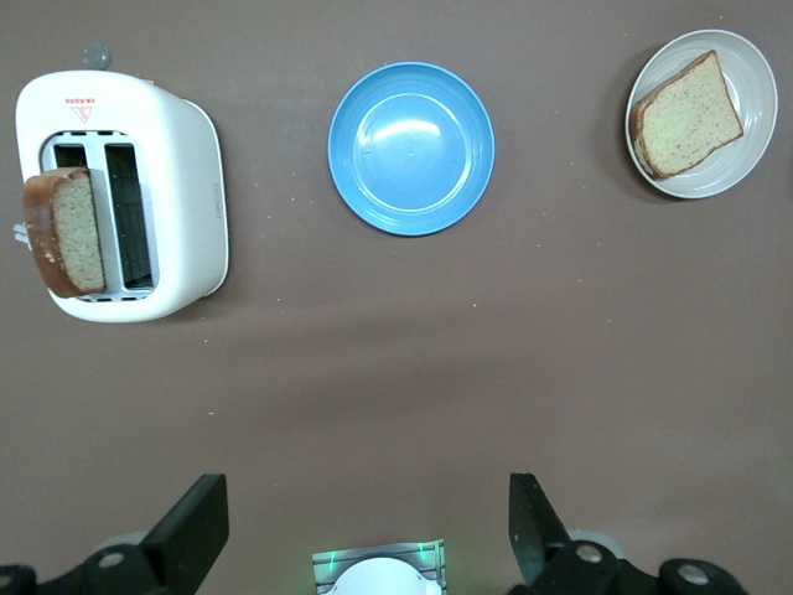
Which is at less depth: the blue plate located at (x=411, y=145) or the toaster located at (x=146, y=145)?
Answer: It looks like the toaster is nearer.
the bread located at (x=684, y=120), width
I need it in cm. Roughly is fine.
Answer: Close to 13cm.
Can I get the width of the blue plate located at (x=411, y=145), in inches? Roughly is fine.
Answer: Somewhere near 8in.
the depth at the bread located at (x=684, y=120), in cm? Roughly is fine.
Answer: Roughly 59cm from the viewpoint.
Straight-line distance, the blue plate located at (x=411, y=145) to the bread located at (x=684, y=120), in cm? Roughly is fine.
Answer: They're about 34cm apart.
